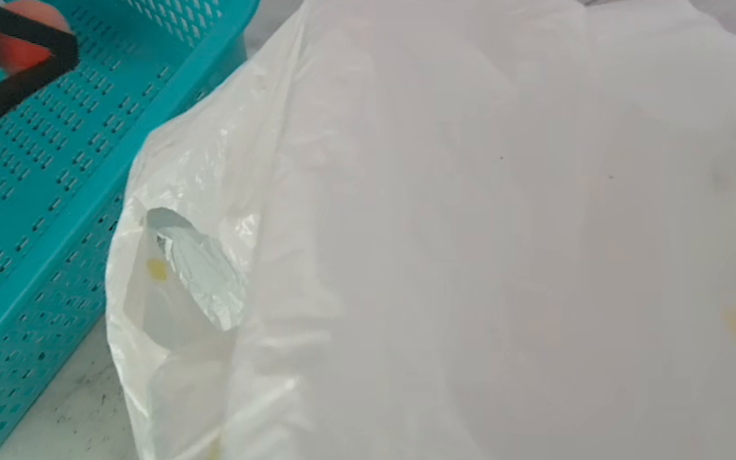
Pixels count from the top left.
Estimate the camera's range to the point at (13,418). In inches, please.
12.9 in from the camera.
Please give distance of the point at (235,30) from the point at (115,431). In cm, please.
Around 21.4 cm.
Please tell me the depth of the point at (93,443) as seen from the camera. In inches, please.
Roughly 13.1 in.
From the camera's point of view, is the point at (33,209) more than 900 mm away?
No
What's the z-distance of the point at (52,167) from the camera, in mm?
Looks like 387 mm.
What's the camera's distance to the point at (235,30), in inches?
Roughly 10.3 in from the viewpoint.
